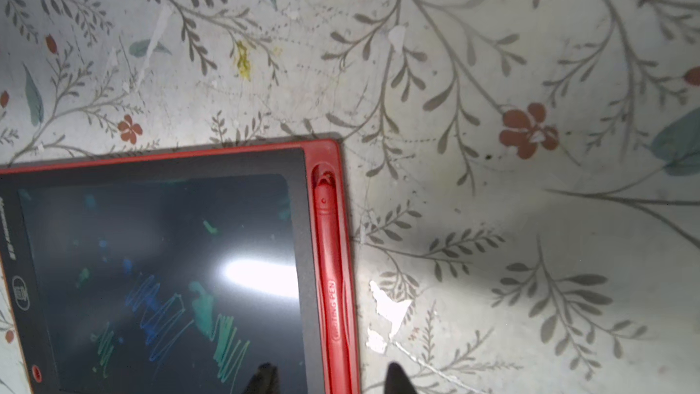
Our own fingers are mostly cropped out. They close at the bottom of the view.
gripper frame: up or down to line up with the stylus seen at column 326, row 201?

Shift up.

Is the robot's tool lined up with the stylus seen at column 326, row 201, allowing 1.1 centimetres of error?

no

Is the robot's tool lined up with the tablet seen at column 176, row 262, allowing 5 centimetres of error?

no

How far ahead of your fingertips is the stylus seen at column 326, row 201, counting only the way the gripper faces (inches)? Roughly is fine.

Around 2 inches to go.

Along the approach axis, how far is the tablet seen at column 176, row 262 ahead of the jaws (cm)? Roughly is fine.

The tablet seen at column 176, row 262: 7 centimetres.

